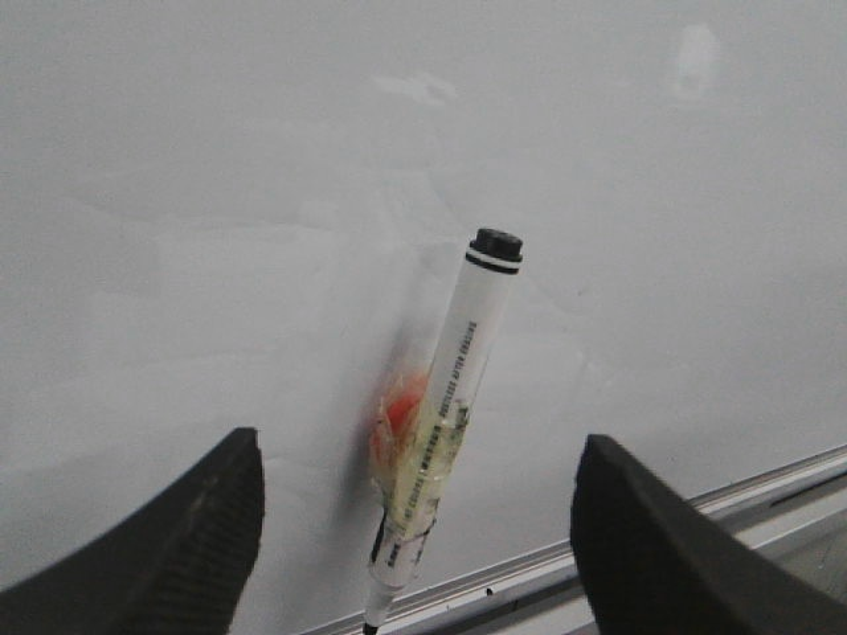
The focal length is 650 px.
Query: In the approach direction, what's the distance between the fingertips and the marker at (444, 437)? Reply in plain English.
Result: 6.1 cm more.
Query: How far must I translate sideways so my jaws align with the marker at (444, 437)? Reply in plain English.
Result: Roughly 0.7 cm to the right for the marker at (444, 437).
